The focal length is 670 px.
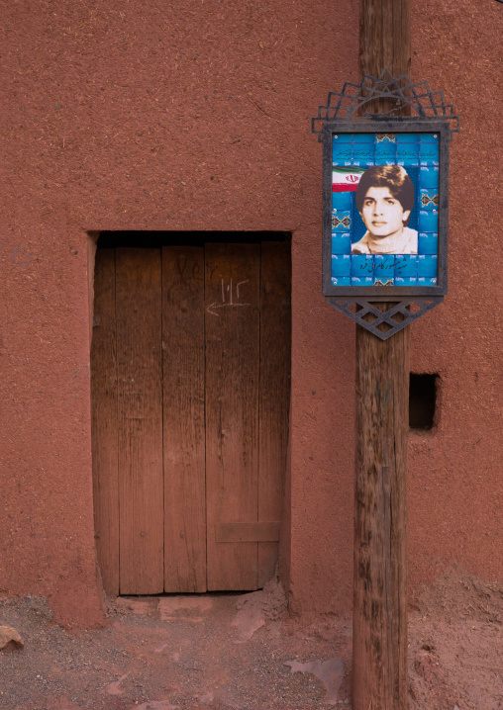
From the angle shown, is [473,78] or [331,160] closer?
[331,160]

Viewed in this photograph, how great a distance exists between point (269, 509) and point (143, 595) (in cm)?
86

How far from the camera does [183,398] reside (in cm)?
361

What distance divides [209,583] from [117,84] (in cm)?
261

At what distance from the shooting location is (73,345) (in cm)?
318

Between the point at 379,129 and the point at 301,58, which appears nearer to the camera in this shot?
the point at 379,129

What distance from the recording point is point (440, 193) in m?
2.58

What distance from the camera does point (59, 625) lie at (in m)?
3.30

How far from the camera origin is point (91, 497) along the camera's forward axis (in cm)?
327

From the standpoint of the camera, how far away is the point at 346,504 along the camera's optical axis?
330 centimetres

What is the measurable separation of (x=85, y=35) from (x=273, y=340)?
67.5 inches

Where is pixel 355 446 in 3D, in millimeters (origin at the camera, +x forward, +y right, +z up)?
(2758, 428, -375)

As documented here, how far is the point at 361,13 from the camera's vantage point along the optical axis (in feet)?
8.77

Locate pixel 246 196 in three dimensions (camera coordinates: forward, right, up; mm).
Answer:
(3135, -25, 741)

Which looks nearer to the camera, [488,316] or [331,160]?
[331,160]

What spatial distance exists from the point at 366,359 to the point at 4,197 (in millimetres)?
1817

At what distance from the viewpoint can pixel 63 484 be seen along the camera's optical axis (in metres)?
3.24

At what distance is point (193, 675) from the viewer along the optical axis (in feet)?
10.2

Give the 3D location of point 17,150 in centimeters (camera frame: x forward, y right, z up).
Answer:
(309, -108, 94)

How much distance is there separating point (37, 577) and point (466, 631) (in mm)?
2110

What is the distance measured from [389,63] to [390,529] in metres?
1.84
